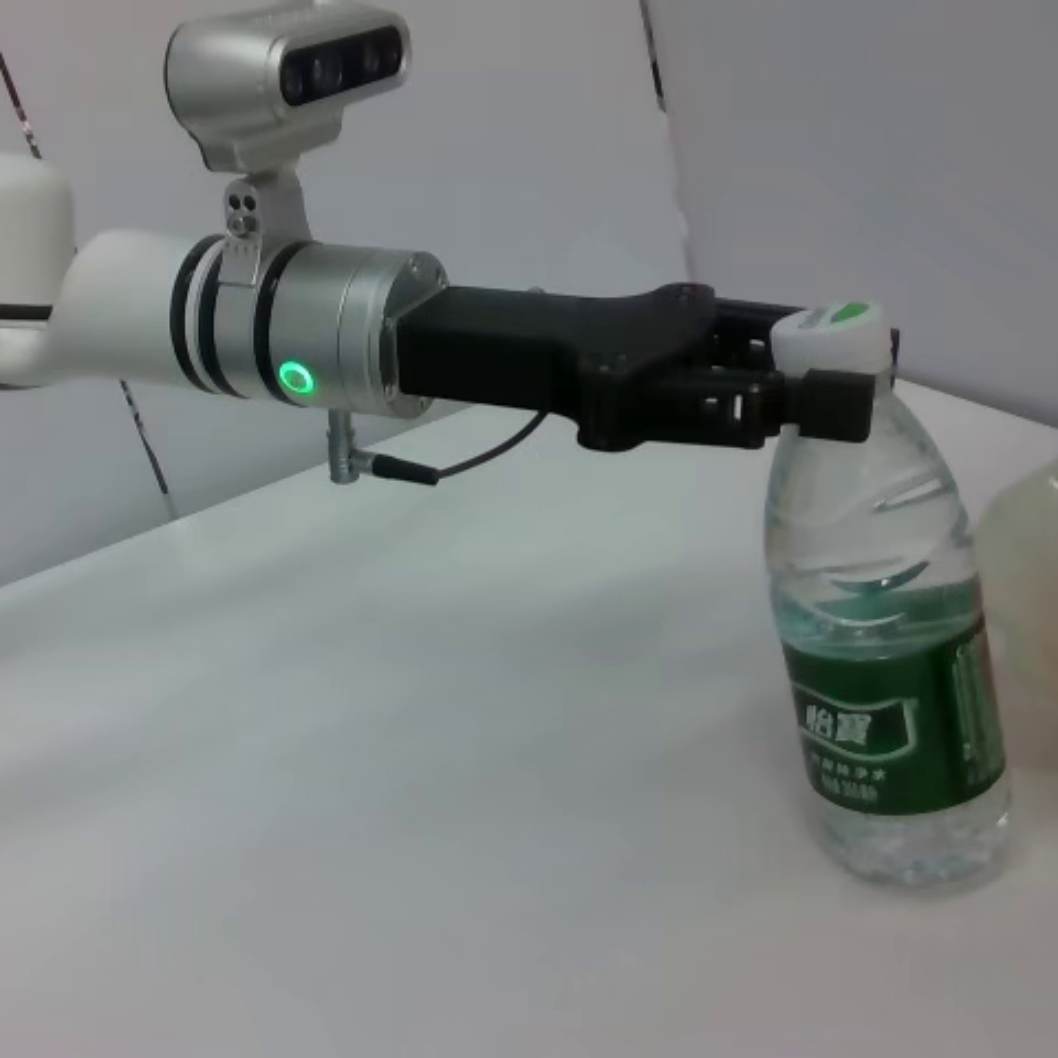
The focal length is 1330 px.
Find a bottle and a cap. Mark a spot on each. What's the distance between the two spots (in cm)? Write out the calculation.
Bottle: at (876, 596), depth ≈ 38.5 cm
Cap: at (847, 336), depth ≈ 36.9 cm
Difference across the image ≈ 7.4 cm
Depth difference = 38.5 - 36.9 = 1.6 cm
Total distance = √(difference across the image² + depth difference²) = √(7.4² + 1.6²) = 7.6 cm
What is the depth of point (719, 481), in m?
0.729
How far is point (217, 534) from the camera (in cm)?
85.9
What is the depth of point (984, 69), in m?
0.638
